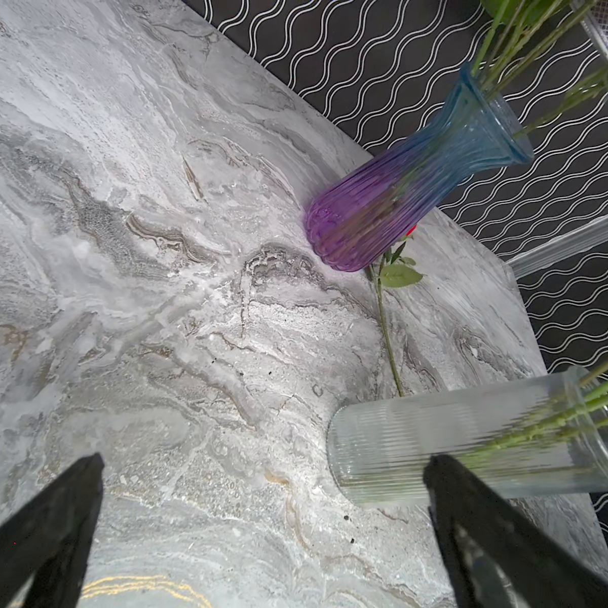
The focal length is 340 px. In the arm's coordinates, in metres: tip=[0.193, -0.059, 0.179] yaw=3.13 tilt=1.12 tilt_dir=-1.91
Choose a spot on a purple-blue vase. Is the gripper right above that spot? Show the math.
Purple-blue vase: at (358, 218)
Where the gripper would land: (112, 498)
Error right in the image ~ 0.187 m
Error up in the image ~ 0.252 m
Image right, in the arm's axes = (cos(yaw), sin(yaw)) = (cos(3.13), sin(3.13)) = (-1.000, 0.012)
Image up, in the arm's axes = (-sin(yaw), cos(yaw)) = (-0.012, -1.000)
Move = error right * image right + error up * image up = 0.187 * (-1.000, 0.012) + 0.252 * (-0.012, -1.000) = (-0.190, -0.250) m
Goal = tip + move = (0.193, -0.059) + (-0.190, -0.250) = (0.003, -0.309) m
Length of the move = sqrt((-0.190)**2 + (-0.250)**2) = 0.314 m
Lined up (within 0.02 m)? 0.314 >= 0.02, so no
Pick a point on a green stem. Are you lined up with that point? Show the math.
Green stem: at (385, 332)
Where the gripper would land: (112, 498)
Error right in the image ~ 0.300 m
Error up in the image ~ 0.177 m
Image right, in the arm's axes = (cos(yaw), sin(yaw)) = (cos(3.13), sin(3.13)) = (-1.000, 0.012)
Image up, in the arm's axes = (-sin(yaw), cos(yaw)) = (-0.012, -1.000)
Move = error right * image right + error up * image up = 0.300 * (-1.000, 0.012) + 0.177 * (-0.012, -1.000) = (-0.302, -0.173) m
Goal = tip + move = (0.193, -0.059) + (-0.302, -0.173) = (-0.109, -0.232) m
Length of the move = sqrt((-0.302)**2 + (-0.173)**2) = 0.348 m
Lined up (within 0.02 m)? 0.348 >= 0.02, so no
